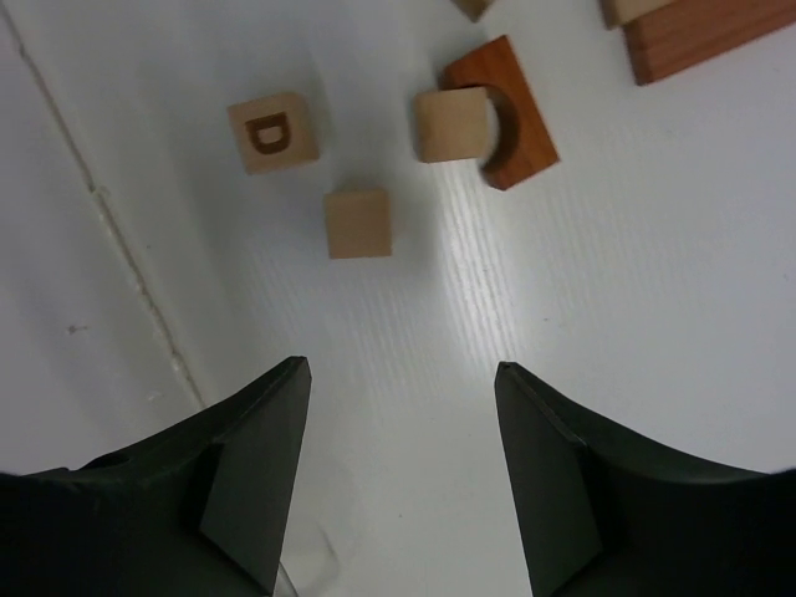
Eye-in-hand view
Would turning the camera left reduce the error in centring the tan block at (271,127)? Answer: yes
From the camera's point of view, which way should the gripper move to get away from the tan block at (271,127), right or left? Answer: right
